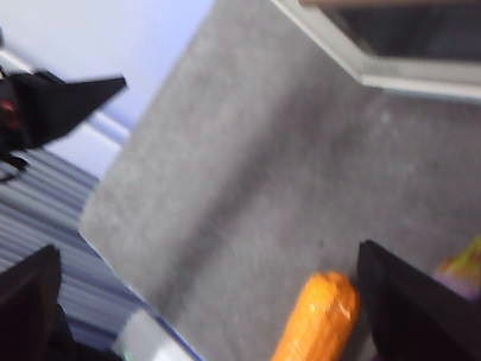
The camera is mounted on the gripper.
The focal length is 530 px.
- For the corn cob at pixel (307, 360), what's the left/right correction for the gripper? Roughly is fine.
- 0.07 m right to line up with the corn cob at pixel (307, 360).
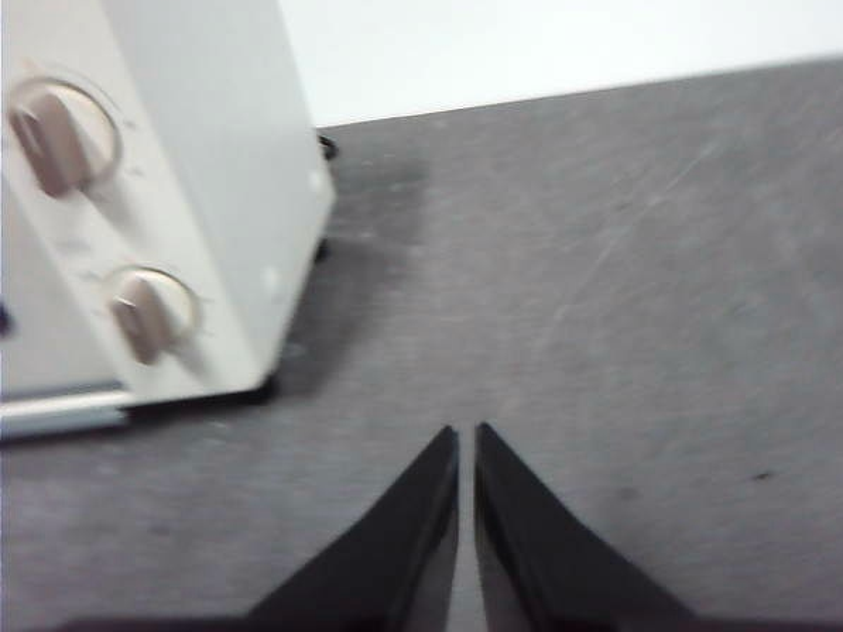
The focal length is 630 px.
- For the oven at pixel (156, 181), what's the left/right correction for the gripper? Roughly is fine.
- 0.11 m left to line up with the oven at pixel (156, 181).
